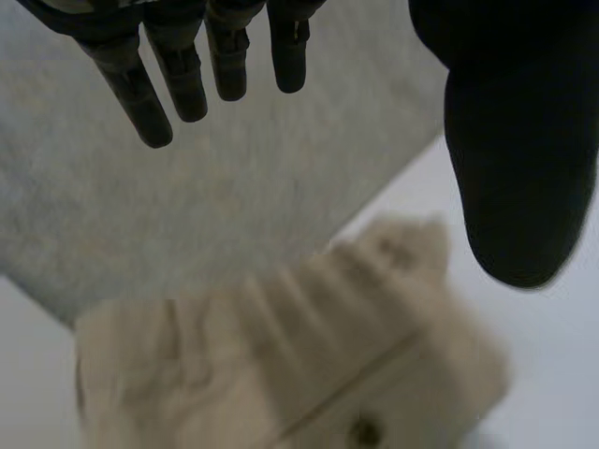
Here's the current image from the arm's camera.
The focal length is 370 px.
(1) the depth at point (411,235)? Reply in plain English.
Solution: Point (411,235) sits about 297 mm away.
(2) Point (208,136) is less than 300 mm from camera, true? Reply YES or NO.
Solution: NO.
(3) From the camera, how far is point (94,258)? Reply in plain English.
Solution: The depth is 484 mm.
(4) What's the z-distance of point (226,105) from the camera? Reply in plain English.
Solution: 510 mm.
